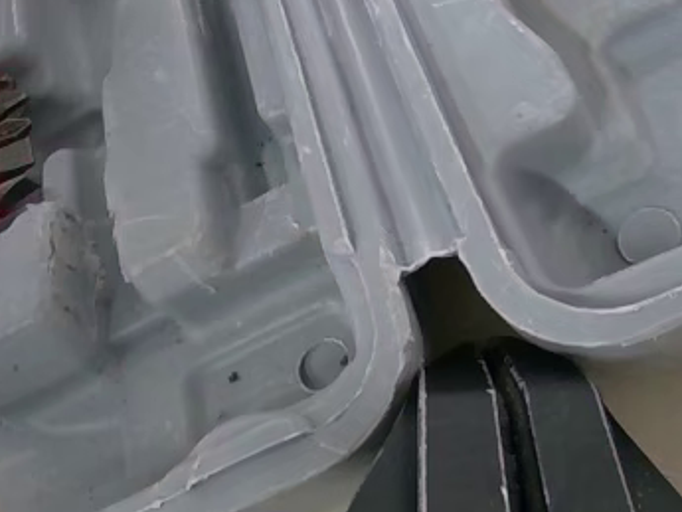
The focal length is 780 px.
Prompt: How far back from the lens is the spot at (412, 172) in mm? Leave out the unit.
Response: 97

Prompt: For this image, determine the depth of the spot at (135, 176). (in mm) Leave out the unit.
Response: 122

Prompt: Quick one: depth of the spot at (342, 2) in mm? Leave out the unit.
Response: 117

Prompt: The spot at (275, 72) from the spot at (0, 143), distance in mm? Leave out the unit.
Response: 62

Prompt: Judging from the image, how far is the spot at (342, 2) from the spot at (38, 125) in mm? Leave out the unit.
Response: 71

